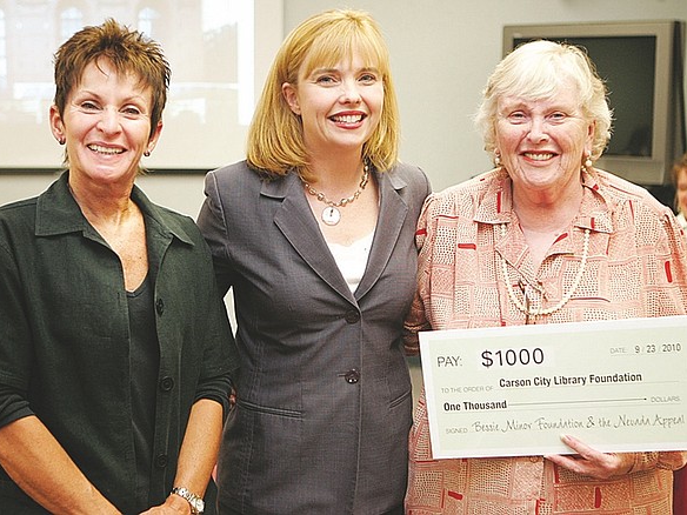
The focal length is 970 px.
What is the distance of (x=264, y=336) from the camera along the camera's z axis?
221cm

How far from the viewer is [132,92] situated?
188cm

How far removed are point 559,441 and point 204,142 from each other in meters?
4.43

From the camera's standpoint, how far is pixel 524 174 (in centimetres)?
208

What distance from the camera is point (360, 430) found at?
2.18 m

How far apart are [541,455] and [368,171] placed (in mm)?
806

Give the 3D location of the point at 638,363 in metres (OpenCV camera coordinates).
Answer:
(0.60, 0.22, 1.98)

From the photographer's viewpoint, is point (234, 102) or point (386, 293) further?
point (234, 102)

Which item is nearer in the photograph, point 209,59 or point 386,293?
point 386,293

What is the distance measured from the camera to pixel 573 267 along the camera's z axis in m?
2.08

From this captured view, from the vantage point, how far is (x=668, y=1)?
6.47 m

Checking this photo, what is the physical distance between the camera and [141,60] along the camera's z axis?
74.4 inches

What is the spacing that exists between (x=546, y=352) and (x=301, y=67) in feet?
2.83

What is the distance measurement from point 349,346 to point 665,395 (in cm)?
67

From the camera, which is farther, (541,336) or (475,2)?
(475,2)

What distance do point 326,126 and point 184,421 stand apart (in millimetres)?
744

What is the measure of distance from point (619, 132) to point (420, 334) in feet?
13.7

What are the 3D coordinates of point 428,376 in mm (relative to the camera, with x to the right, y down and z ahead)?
(179, 250, 2029)

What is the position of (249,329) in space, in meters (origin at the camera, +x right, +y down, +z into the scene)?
(-0.22, 0.17, 2.24)

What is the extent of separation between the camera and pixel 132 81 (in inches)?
73.9

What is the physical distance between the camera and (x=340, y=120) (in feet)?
7.31
